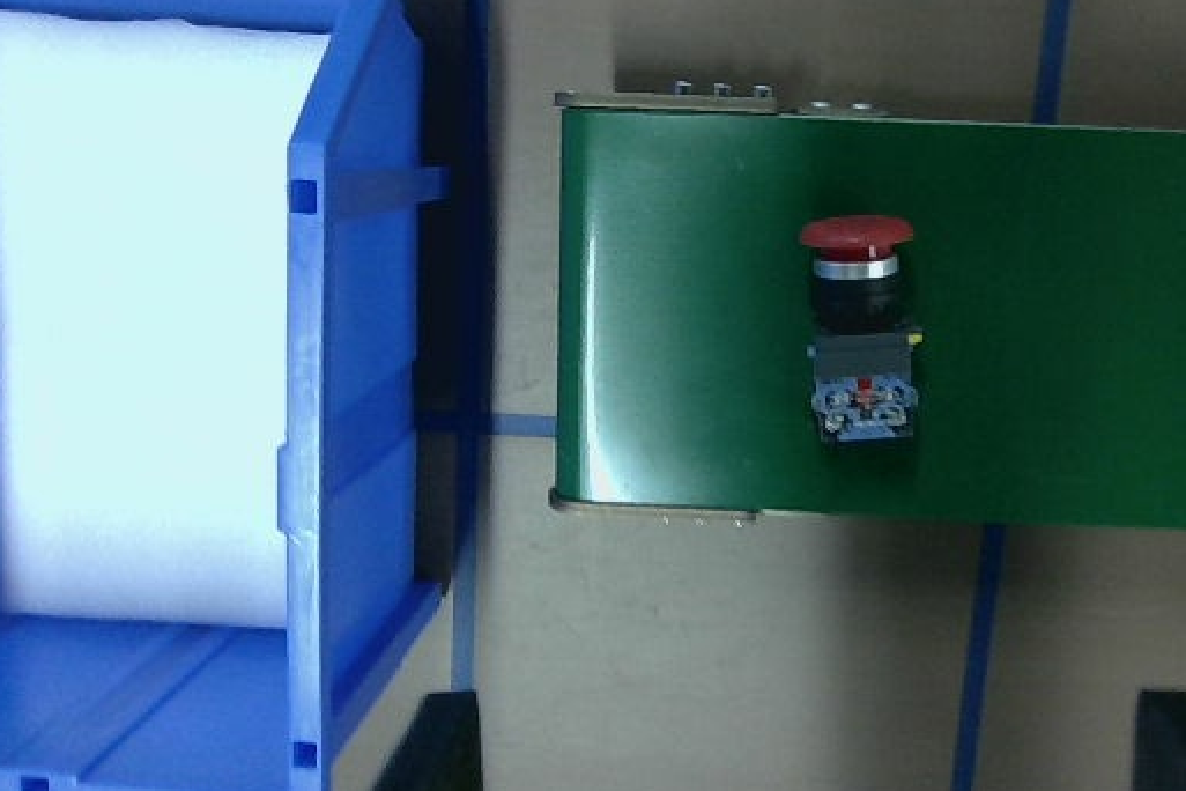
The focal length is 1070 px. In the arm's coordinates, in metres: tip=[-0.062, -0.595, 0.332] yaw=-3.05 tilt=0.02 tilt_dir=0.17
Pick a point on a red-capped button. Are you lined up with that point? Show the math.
Red-capped button: at (844, 237)
Where the gripper would land: (784, 402)
Error right in the picture ≈ 0.022 m
Error up in the picture ≈ 0.063 m
Picture right, in the arm's axes = (cos(yaw), sin(yaw)) = (cos(-3.05), sin(-3.05)) = (-0.996, -0.091)
Picture up, in the arm's axes = (-sin(yaw), cos(yaw)) = (0.091, -0.996)
Move = error right × picture right + error up × picture up = 0.022 × (-0.996, -0.091) + 0.063 × (0.091, -0.996) = (-0.016, -0.065) m
Target = tip + move = (-0.062, -0.595) + (-0.016, -0.065) = (-0.078, -0.660) m
Length of the move = √((-0.016)² + (-0.065)²) = 0.067 m
Lined up (within 0.02 m)? 0.067 ≥ 0.02, so no
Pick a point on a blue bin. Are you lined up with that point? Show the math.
Blue bin: at (135, 718)
Where the gripper would land: (784, 402)
Error right in the picture ≈ -0.246 m
Error up in the picture ≈ -0.111 m
Picture right, in the arm's axes = (cos(yaw), sin(yaw)) = (cos(-3.05), sin(-3.05)) = (-0.996, -0.091)
Picture up, in the arm's axes = (-sin(yaw), cos(yaw)) = (0.091, -0.996)
Move = error right × picture right + error up × picture up = -0.246 × (-0.996, -0.091) + (-0.111) × (0.091, -0.996) = (0.235, 0.133) m
Target = tip + move = (-0.062, -0.595) + (0.235, 0.133) = (0.173, -0.462) m
Length of the move = √(0.235² + 0.133²) = 0.270 m
Lined up (within 0.02 m)? 0.270 ≥ 0.02, so no
